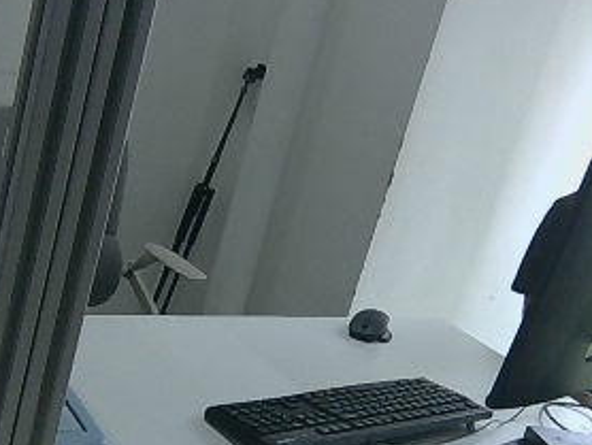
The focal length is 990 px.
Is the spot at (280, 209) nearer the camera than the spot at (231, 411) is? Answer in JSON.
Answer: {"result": false}
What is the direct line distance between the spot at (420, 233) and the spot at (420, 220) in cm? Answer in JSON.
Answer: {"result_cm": 4}
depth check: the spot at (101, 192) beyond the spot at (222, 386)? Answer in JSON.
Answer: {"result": false}
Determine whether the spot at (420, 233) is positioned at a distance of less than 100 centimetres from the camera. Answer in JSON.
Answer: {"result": false}
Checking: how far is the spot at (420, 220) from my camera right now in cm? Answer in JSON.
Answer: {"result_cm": 269}
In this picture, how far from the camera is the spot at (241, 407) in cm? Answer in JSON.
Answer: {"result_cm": 126}
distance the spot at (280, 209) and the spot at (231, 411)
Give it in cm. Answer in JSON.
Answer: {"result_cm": 161}
